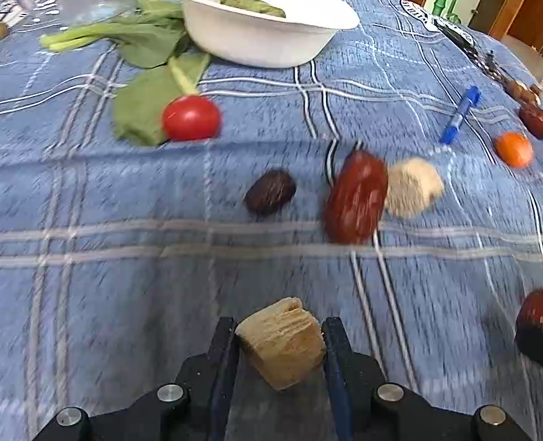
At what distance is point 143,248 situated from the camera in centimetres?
15.0

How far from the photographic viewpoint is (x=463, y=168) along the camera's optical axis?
8.13 inches

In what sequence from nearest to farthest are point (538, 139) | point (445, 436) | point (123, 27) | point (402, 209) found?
point (445, 436)
point (402, 209)
point (123, 27)
point (538, 139)

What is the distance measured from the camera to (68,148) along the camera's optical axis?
0.549 ft

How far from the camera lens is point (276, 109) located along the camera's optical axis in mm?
218

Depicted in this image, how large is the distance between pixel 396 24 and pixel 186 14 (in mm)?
270

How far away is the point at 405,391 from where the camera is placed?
2.89 inches

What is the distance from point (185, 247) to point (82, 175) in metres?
0.076

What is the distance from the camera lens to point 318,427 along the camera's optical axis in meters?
0.117

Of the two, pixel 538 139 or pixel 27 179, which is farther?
pixel 538 139

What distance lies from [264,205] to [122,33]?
0.203m

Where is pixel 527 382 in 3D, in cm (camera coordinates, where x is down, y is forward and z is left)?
(8.7, 13.4, -14.1)

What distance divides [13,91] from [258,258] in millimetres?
245

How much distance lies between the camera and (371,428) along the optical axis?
0.067 meters

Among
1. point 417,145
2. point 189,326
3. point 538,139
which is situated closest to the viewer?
point 189,326

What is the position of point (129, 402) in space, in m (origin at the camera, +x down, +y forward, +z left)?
(0.070, 0.112, 0.056)

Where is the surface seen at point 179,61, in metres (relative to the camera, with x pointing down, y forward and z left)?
(-0.119, 0.229, 0.069)

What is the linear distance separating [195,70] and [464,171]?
0.201m

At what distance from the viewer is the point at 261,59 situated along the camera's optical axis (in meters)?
0.229

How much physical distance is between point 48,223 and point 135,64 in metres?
0.146

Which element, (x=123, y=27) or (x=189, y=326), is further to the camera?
(x=123, y=27)

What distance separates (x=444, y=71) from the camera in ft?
1.016

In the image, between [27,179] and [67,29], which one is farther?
[67,29]
